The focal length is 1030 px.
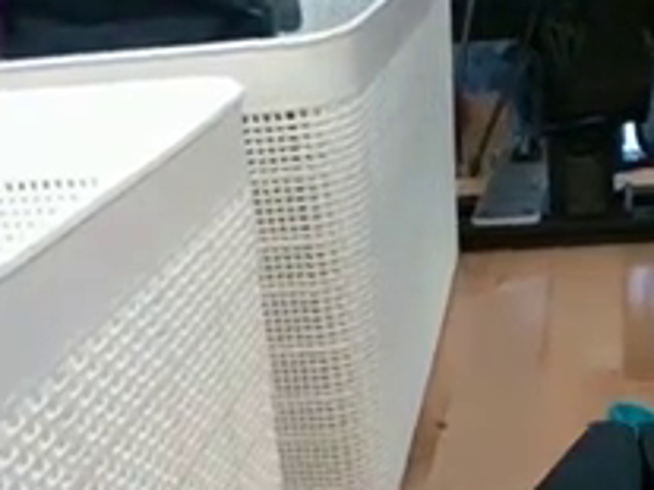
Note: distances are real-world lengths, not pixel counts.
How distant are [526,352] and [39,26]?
31.3 centimetres

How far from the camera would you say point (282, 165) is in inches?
15.09

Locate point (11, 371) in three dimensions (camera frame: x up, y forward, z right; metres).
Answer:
(-0.022, 0.185, -0.052)

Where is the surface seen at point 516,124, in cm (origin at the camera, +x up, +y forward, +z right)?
(10.4, 88.3, 16.6)

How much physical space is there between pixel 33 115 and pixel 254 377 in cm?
10.3

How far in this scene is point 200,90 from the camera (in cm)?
30.8

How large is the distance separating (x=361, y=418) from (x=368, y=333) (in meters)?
0.04

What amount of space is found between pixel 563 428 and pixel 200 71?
0.27m

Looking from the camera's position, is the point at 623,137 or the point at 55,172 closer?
the point at 55,172

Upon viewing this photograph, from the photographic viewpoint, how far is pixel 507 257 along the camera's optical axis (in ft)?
2.47

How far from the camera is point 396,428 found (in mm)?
490

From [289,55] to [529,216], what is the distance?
0.43 meters

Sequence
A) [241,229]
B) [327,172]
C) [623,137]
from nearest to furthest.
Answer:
[241,229], [327,172], [623,137]

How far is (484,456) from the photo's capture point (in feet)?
1.66

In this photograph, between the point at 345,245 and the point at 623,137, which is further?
the point at 623,137

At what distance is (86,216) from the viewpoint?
8.13 inches

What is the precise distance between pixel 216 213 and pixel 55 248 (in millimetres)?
81

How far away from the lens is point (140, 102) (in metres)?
0.32

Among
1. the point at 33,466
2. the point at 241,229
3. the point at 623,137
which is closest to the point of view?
the point at 33,466

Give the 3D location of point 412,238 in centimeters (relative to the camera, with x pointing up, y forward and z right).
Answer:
(0.3, 53.4, 4.6)

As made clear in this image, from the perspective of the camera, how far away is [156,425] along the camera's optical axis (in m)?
0.24

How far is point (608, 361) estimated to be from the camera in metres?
0.57

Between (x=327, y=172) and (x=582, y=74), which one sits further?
(x=582, y=74)
